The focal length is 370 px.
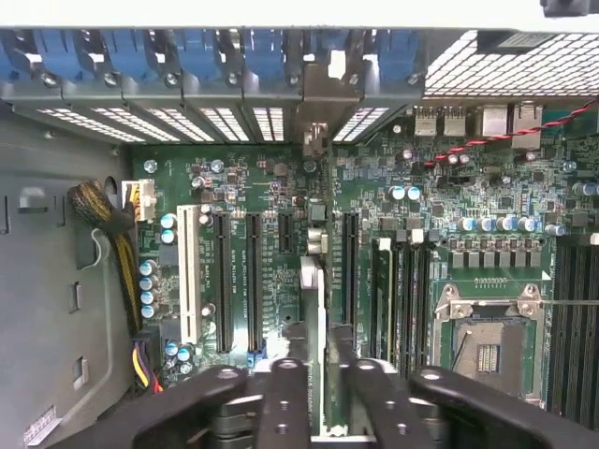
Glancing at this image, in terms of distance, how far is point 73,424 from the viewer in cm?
17.4

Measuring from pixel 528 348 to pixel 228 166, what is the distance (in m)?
0.23

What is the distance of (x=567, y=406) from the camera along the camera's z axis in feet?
0.82

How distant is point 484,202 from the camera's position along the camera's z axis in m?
0.24

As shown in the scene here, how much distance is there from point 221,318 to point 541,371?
0.22 metres

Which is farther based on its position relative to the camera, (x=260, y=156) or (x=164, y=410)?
(x=260, y=156)

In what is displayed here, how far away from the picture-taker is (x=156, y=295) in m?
0.23

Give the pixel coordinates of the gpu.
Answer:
(315, 280)

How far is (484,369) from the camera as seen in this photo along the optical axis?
0.809 feet

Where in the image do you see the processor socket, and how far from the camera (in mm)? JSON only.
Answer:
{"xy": [488, 346], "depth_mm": 245}

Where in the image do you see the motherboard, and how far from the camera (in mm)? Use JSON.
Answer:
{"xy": [282, 187], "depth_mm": 234}

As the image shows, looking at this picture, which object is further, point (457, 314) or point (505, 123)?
point (457, 314)

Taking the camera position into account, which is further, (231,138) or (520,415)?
(231,138)

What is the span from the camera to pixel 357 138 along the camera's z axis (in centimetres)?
21.5

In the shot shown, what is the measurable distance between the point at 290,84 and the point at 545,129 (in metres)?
0.19

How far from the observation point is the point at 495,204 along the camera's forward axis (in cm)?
23.9

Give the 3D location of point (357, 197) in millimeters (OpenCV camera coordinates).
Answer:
(37, -20, 236)

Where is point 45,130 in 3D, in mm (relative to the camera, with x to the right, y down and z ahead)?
(-107, -42, 154)

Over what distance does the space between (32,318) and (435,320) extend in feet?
0.73

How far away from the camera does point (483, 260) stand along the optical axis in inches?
9.42
